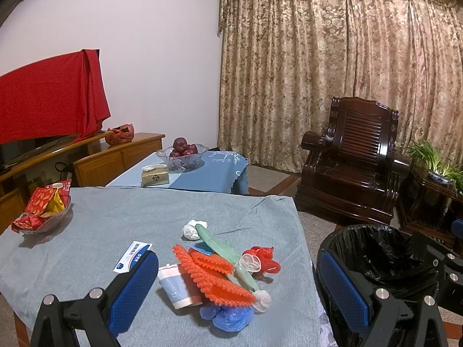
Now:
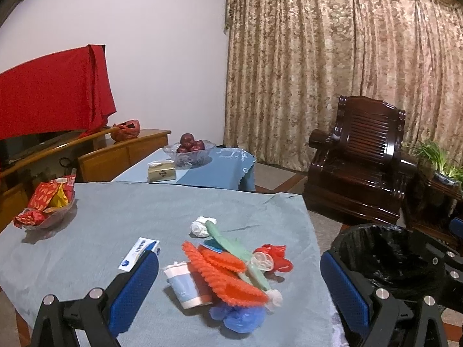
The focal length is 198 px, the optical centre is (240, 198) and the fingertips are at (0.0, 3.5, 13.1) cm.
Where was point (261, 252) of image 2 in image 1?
[249, 254]
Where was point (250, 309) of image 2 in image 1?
[237, 309]
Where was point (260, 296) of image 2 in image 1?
[247, 296]
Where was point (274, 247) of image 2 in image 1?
[262, 248]
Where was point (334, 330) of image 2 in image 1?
[322, 330]
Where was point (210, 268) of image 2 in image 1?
[198, 269]
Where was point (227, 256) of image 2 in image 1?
[215, 258]
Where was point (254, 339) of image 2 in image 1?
[243, 338]
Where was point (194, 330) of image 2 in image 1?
[187, 330]
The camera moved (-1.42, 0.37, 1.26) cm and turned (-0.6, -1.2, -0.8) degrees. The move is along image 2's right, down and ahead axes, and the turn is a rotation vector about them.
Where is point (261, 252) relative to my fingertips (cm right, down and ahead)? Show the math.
Match in image 1: (249, 254)
Lens distortion: small
Without the rotation = (249, 254) rotated by (0.6, 1.2, 0.8) degrees = (252, 252)
Parallax in x = 252 - 261 = -9 px, too small to triangulate
Depth by eye: about 34.0 cm
Right of the camera: about 3.8 cm
Down from the camera: about 9.5 cm
Offset = (right, down, depth) - fingertips = (3.8, 9.5, 34.0) - (0.0, 3.5, 13.1) = (3.8, 6.0, 20.9) cm
Between the fingers? no
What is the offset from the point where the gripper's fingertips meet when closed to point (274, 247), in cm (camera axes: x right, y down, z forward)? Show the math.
Match in image 1: (262, 248)
Lens distortion: small
Without the rotation = (262, 248) rotated by (0.6, 1.2, 0.8) degrees = (265, 246)
Parallax in x = 265 - 274 = -9 px, too small to triangulate
Depth by eye: about 36.2 cm
Right of the camera: about 6.4 cm
Down from the camera: about 9.1 cm
Offset = (right, down, depth) - fingertips = (6.4, 9.1, 36.2) - (0.0, 3.5, 13.1) = (6.4, 5.6, 23.1) cm
Between the fingers? no
